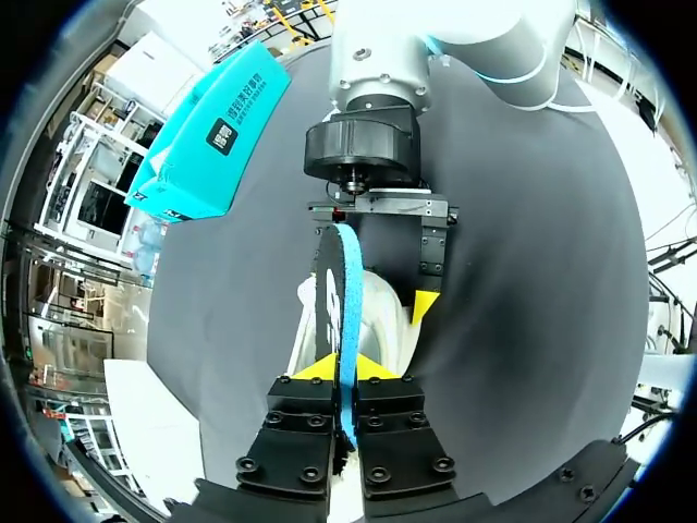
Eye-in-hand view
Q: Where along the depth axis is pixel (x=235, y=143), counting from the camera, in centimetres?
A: 34.4 cm
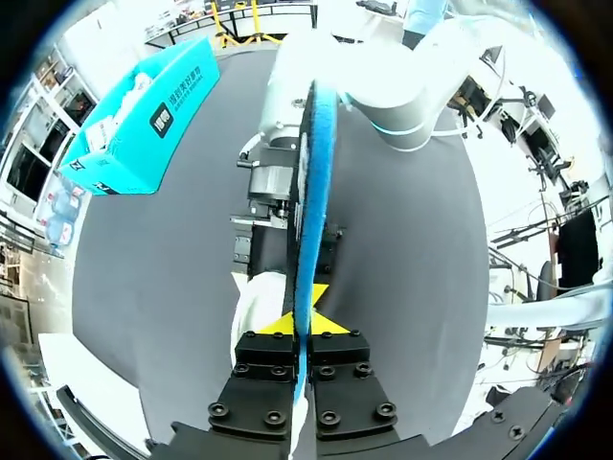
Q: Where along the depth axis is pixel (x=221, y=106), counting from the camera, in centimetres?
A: 37.3 cm
